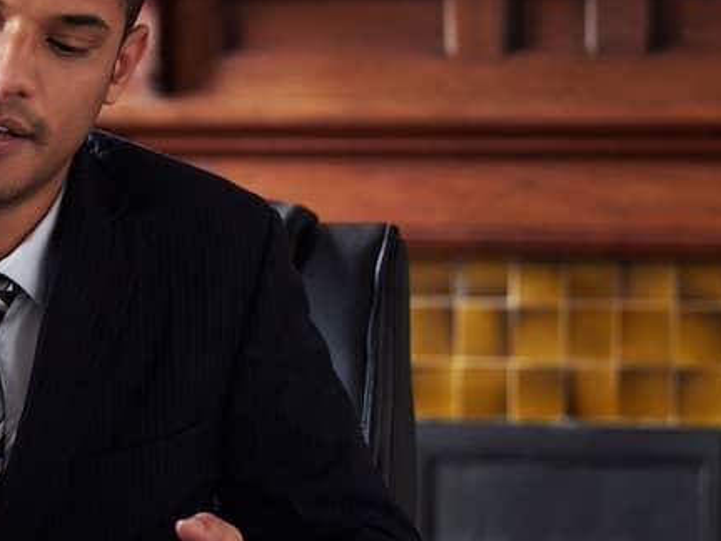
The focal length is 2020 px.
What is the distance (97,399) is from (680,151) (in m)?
1.59

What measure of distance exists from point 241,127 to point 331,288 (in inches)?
47.5

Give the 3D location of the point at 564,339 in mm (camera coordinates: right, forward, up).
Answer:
(283, 2878, -97)

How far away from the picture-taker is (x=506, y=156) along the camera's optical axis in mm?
2831

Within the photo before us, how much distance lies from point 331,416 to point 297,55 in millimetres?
1473

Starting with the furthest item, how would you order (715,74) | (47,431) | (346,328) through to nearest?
(715,74) > (346,328) > (47,431)

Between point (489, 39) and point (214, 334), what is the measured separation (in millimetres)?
1451

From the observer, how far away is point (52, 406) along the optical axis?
133 cm

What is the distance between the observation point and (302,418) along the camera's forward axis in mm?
1411

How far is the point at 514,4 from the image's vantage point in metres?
2.81

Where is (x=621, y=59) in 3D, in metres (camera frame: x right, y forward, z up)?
(0.35, 2.78, 0.28)

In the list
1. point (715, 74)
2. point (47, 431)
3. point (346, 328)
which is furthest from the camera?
point (715, 74)

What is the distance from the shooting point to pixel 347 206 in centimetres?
287

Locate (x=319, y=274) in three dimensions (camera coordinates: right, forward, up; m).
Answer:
(-0.03, 1.66, 0.00)

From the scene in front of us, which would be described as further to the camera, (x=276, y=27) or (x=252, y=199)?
(x=276, y=27)

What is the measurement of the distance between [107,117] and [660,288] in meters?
0.80

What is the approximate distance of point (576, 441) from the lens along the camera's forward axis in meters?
2.85

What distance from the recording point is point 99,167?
1.50 metres

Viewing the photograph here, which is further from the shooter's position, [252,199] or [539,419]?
[539,419]

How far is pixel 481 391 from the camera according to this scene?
2.87m

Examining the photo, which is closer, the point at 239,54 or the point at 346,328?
the point at 346,328

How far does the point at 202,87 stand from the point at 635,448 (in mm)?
781

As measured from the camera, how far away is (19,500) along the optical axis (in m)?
1.31
